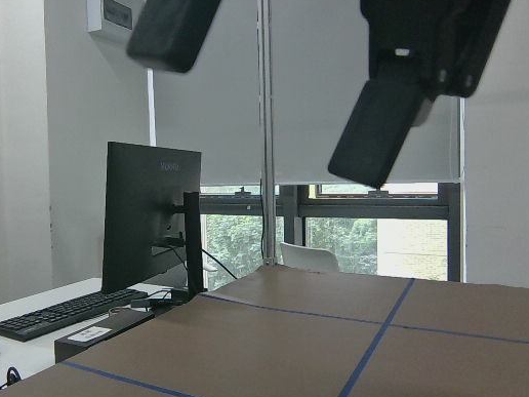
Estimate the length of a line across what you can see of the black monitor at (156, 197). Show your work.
True span ≈ 31.4 cm
Opposite edges: (153, 276), (158, 146)
Span in the image = sqrt((158 - 153)^2 + (276 - 146)^2) = 130 px
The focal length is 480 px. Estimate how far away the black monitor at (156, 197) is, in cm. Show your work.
Depth = focal length * true span / span in the image = 480 * 31.4 / 130 = 115.9 cm
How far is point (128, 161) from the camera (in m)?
1.026
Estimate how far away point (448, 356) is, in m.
0.706
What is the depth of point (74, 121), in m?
2.395
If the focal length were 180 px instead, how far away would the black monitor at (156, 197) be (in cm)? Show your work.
Depth = focal length * true span / span in the image = 180 * 31.4 / 130 = 43.5 cm
